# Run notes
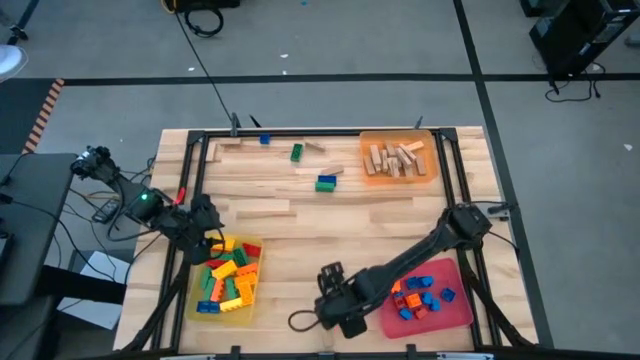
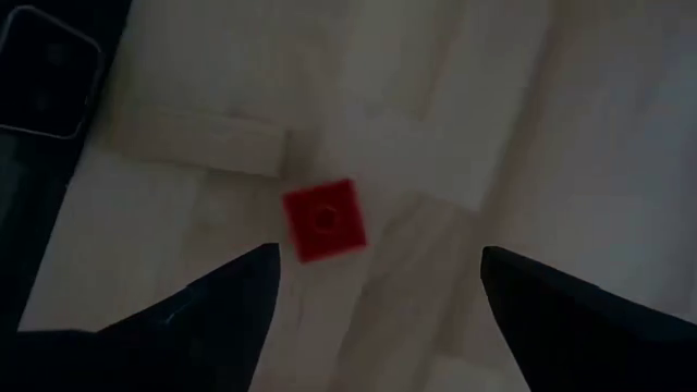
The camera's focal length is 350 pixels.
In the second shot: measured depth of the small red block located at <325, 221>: 155mm
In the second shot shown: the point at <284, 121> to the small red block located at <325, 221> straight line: 55mm
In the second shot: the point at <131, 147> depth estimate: 162mm
